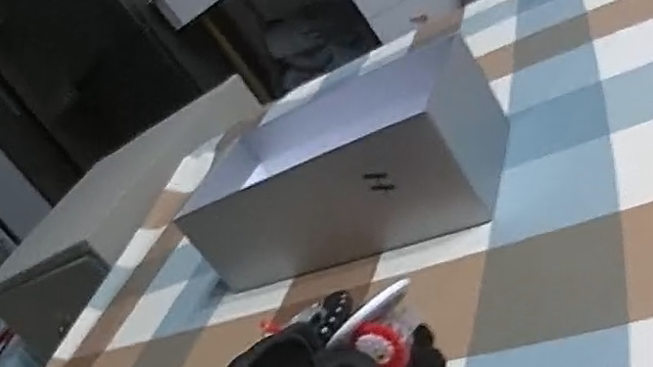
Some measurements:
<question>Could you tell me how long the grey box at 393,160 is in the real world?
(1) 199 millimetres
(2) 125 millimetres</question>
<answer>(1)</answer>
